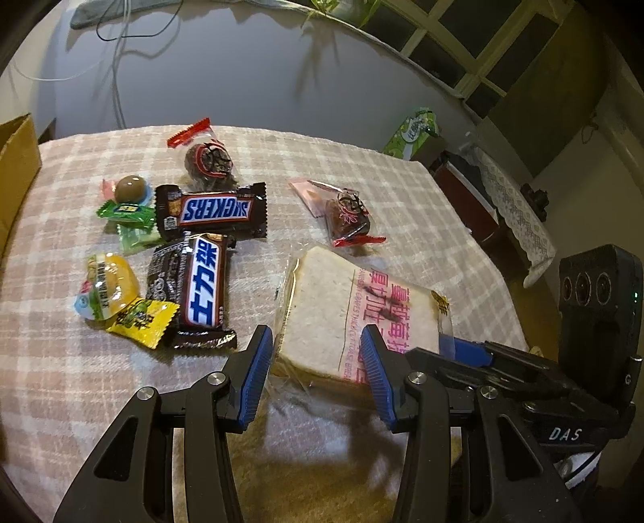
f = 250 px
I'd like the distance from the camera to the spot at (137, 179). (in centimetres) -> around 14 cm
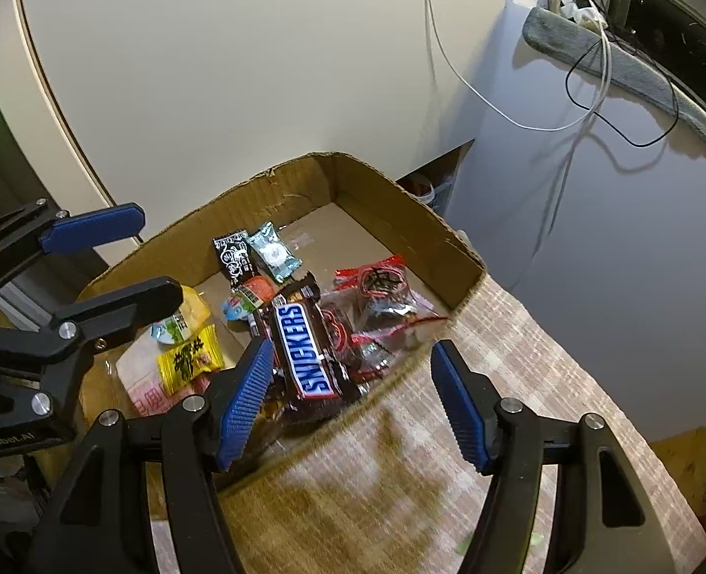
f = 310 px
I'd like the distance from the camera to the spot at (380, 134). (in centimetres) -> around 40 cm
